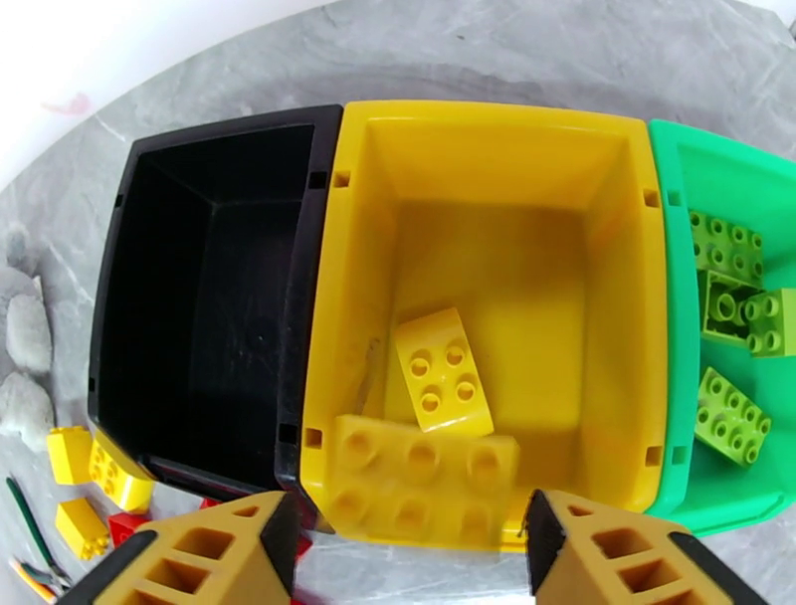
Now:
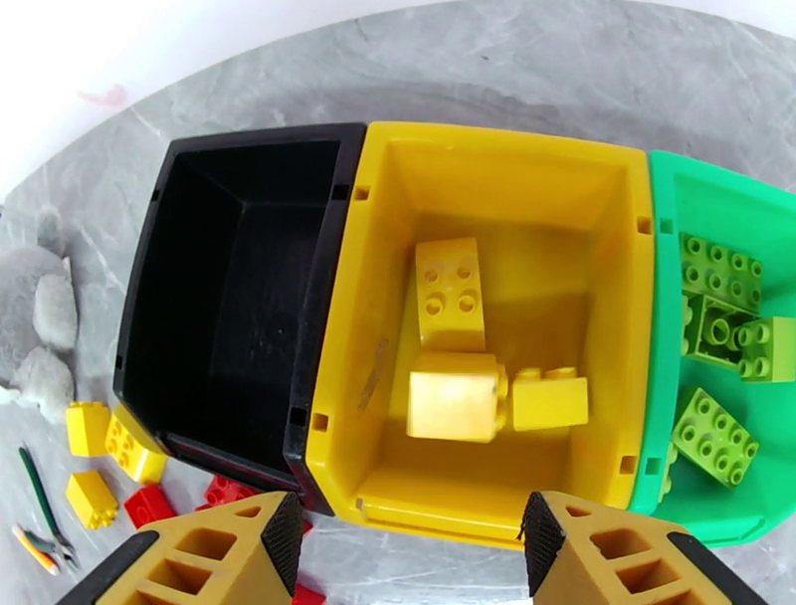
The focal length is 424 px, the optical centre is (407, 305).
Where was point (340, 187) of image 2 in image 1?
[318, 174]
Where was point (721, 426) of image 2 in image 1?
[734, 405]
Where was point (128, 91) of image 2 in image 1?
[91, 98]
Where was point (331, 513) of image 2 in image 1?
[331, 531]
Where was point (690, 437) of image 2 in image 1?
[703, 419]
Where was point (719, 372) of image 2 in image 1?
[727, 349]
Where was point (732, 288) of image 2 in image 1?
[735, 261]
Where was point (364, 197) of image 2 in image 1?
[344, 184]
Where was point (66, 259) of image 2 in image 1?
[36, 278]
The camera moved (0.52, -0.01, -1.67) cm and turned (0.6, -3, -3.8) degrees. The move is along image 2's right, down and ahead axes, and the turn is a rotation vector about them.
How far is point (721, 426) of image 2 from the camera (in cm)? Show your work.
In image 1: (734, 405)
Lens distortion: too large to triangulate
Depth ≈ 16.4 cm
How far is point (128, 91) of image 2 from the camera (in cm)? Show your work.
In image 1: (91, 98)
Lens distortion: too large to triangulate
Depth ≈ 30.5 cm
